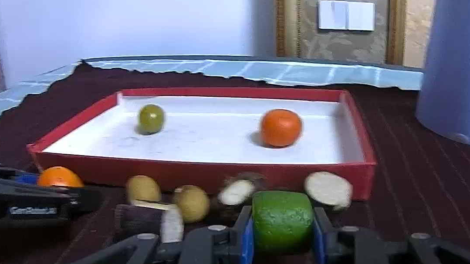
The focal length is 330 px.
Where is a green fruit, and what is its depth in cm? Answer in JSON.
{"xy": [282, 217], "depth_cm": 12.5}
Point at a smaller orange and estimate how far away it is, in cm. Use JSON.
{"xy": [57, 175], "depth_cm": 20.7}
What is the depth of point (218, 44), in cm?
105.2
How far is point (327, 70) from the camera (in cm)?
61.7
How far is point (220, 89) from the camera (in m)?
0.408
